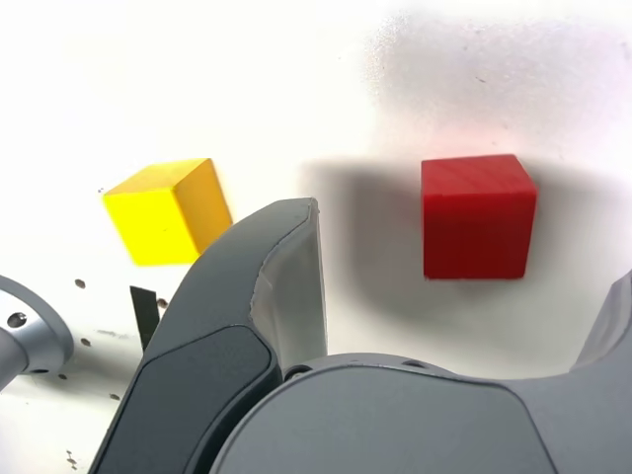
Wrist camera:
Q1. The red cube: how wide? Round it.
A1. 4 centimetres

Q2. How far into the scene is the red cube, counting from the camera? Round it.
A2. 14 centimetres

